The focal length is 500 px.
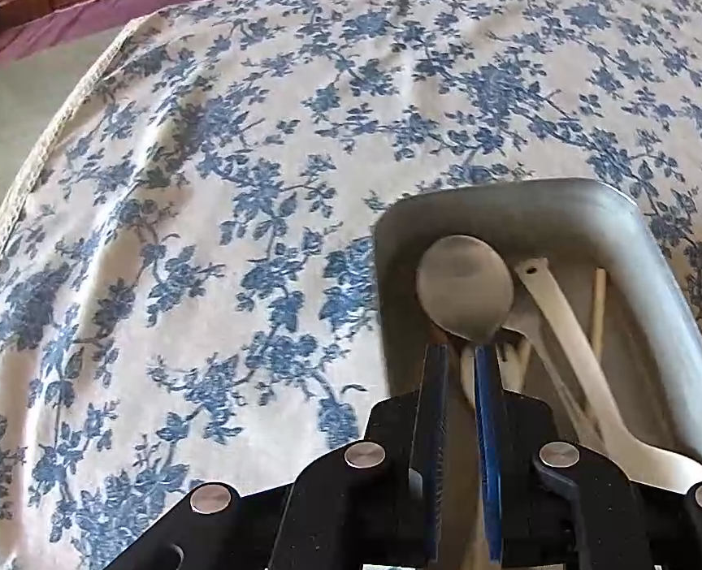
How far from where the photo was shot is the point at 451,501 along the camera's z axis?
0.623ft

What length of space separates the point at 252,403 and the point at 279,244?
97mm

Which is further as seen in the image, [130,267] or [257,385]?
[130,267]

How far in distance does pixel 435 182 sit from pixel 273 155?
11.4 cm

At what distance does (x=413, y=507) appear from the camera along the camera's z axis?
0.077 meters

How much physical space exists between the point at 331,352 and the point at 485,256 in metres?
0.087

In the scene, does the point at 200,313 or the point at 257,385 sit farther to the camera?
the point at 200,313

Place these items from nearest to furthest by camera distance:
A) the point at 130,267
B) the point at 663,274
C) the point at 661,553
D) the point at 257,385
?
the point at 661,553 → the point at 663,274 → the point at 257,385 → the point at 130,267

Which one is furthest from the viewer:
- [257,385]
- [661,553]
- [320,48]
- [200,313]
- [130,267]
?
[320,48]

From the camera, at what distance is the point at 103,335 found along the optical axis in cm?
26.8

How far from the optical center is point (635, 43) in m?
0.382

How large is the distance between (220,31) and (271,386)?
0.403 metres

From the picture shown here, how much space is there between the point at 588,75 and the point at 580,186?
0.210 metres

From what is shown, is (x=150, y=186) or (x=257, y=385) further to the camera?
(x=150, y=186)

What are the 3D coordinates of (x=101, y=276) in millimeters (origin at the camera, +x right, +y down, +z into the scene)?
(-158, -2, 288)

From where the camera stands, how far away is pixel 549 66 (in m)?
0.367

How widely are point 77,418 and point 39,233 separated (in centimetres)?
16.8

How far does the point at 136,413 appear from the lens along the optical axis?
0.236m

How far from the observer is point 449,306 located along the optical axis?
22.0 cm

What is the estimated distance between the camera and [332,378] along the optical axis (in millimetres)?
233

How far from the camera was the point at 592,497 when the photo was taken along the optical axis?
0.066 meters

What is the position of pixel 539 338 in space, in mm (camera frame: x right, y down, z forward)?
(84, 26, 213)

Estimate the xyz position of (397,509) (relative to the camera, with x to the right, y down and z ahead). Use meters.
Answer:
(0.006, 0.037, 0.077)
